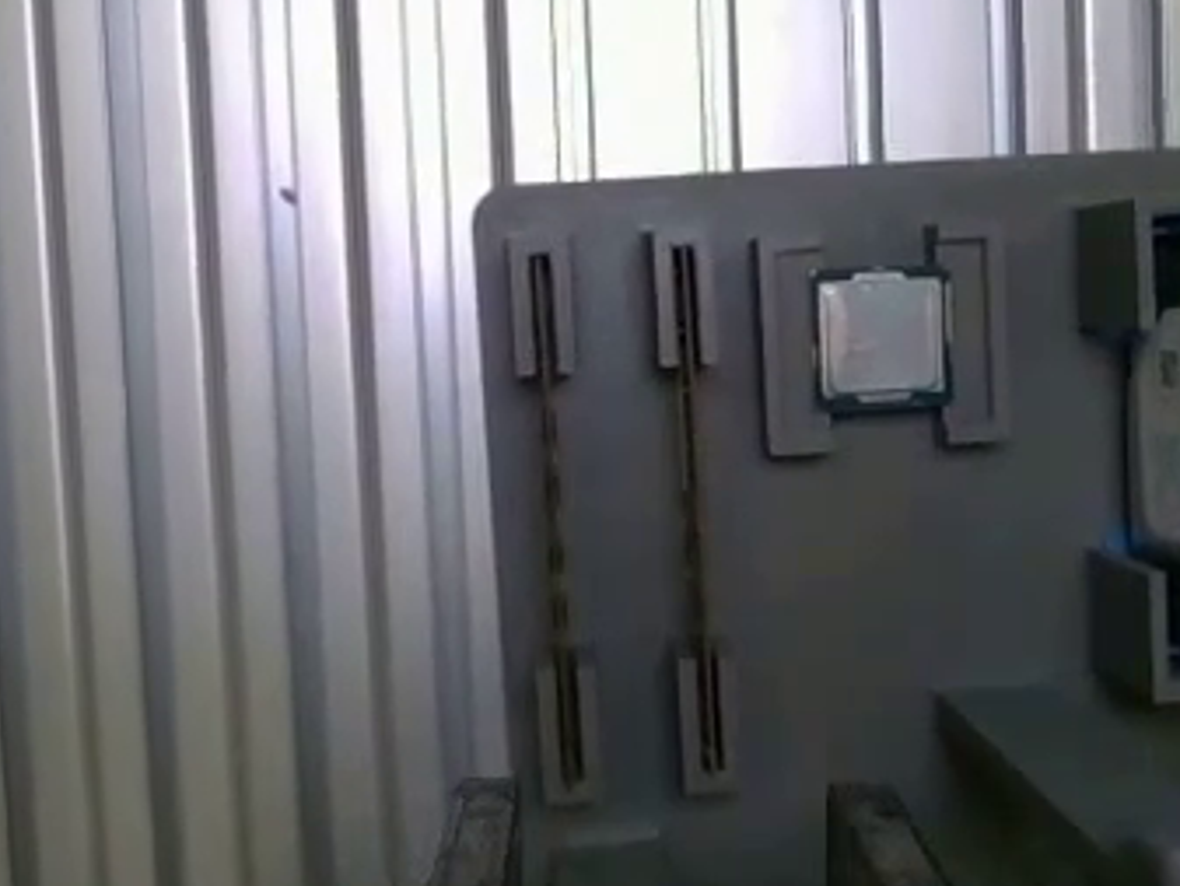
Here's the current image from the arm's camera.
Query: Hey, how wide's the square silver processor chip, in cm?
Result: ~3.3cm
